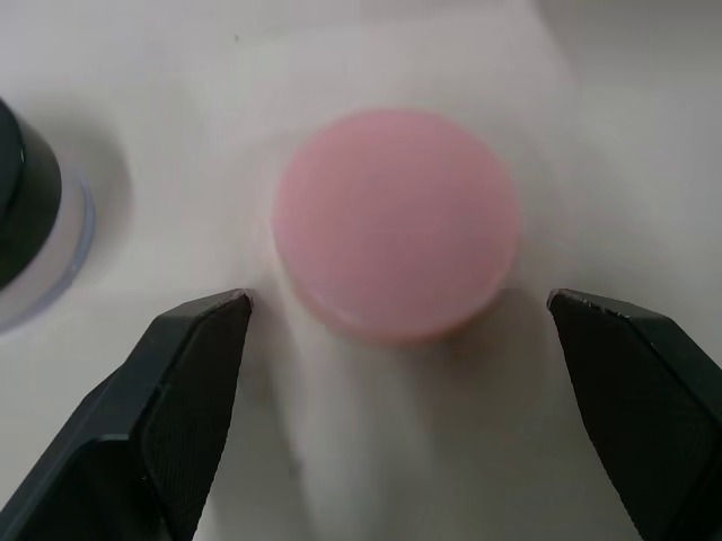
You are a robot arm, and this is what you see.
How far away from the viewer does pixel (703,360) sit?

around 64 millimetres

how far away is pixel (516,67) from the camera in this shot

around 129 millimetres

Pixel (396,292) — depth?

around 93 millimetres

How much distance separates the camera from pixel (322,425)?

around 94 millimetres

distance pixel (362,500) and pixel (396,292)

around 43 millimetres

